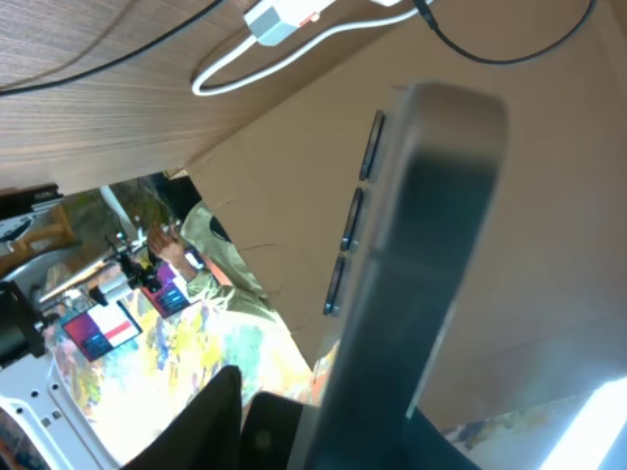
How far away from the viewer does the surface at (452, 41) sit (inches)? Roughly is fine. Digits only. 28
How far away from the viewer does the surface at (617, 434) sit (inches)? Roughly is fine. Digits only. 86
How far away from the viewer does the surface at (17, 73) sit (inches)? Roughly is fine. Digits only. 11
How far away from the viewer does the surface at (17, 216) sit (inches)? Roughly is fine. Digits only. 19
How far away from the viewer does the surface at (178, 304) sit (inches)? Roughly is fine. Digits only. 107
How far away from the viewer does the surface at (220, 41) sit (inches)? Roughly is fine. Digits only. 15
